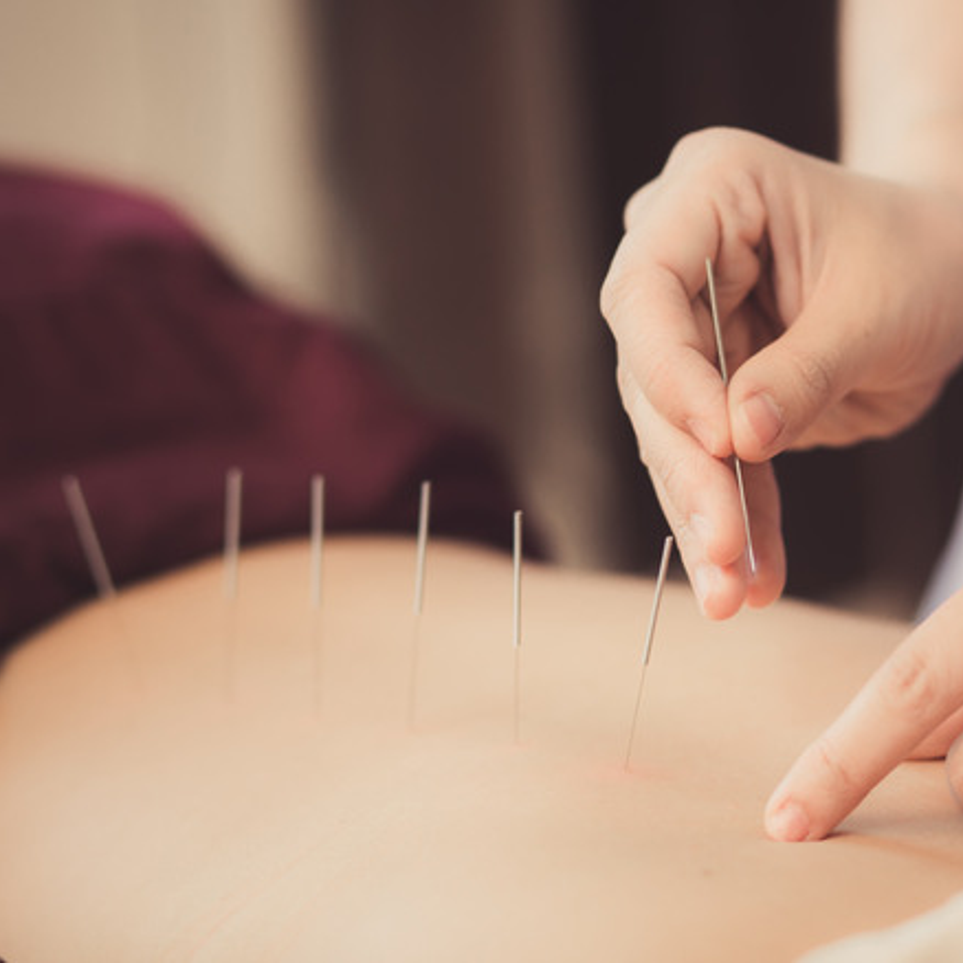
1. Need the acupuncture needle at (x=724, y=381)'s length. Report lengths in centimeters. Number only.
6.3
